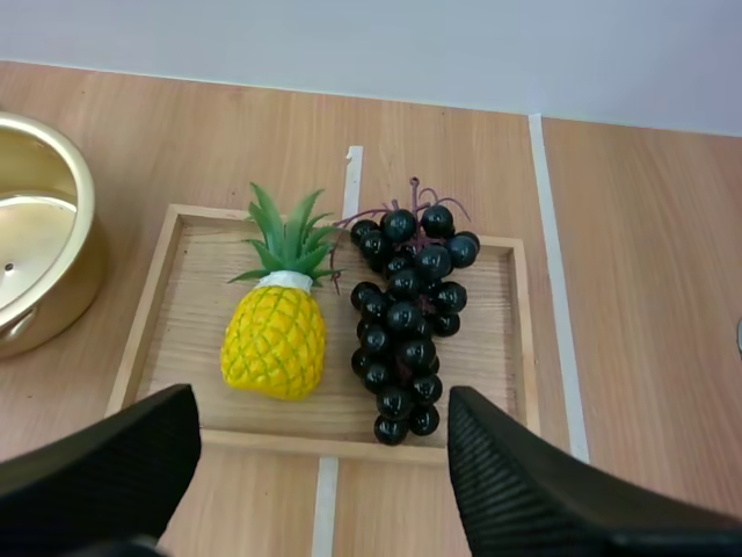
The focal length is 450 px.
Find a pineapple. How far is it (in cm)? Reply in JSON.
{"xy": [274, 337], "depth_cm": 24.7}
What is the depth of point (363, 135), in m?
0.396
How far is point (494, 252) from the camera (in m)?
0.341
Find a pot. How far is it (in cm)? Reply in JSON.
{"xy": [67, 281], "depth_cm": 26.6}
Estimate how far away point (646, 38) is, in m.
0.349
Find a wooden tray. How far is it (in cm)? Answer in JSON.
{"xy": [189, 302], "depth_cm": 31.2}
